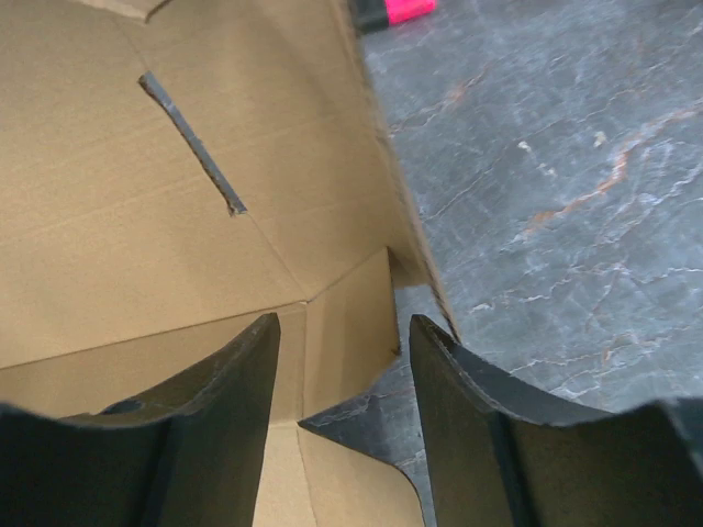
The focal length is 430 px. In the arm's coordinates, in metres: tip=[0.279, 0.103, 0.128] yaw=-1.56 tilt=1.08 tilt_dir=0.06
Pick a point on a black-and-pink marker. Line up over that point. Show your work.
Black-and-pink marker: at (375, 15)
Going straight down, the gripper lands at: (365, 338)
Offset right in the image ≈ 0.011 m
Offset up in the image ≈ 0.211 m
Image right, in the arm's axes = (cos(yaw), sin(yaw)) = (cos(-1.56), sin(-1.56)) = (0.011, -1.000)
Image up, in the arm's axes = (-sin(yaw), cos(yaw)) = (1.000, 0.011)
Move = offset right × image right + offset up × image up = 0.011 × (0.011, -1.000) + 0.211 × (1.000, 0.011) = (0.211, -0.009) m
Target = tip + move = (0.279, 0.103) + (0.211, -0.009) = (0.490, 0.094) m
Distance to move = √(0.211² + (-0.009)²) = 0.211 m
Lined up to begin with (within 0.02 m)? 0.211 ≥ 0.02, so no
